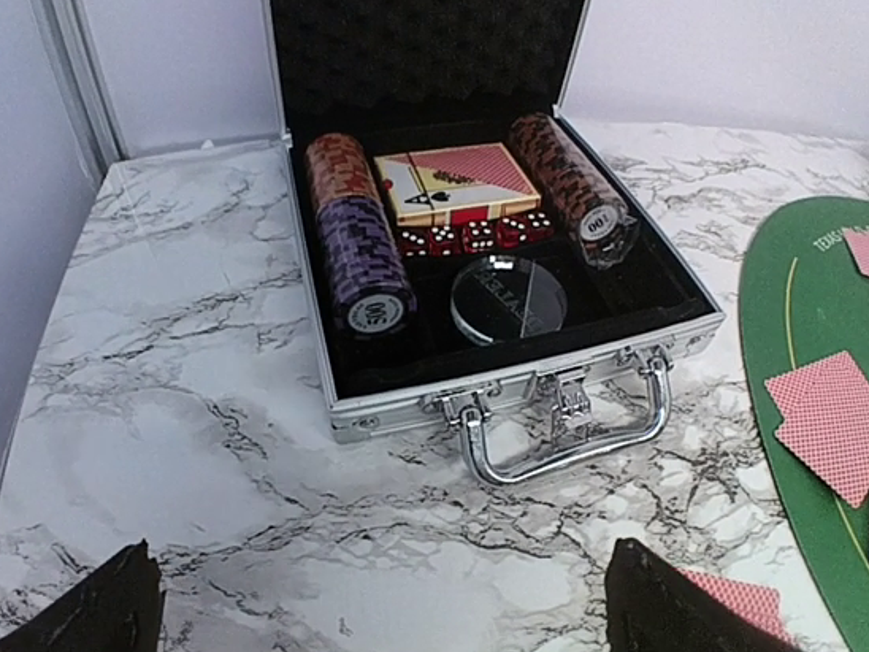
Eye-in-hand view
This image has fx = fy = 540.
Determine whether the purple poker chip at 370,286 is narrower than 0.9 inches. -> No
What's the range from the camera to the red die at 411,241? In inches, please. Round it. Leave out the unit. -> 12
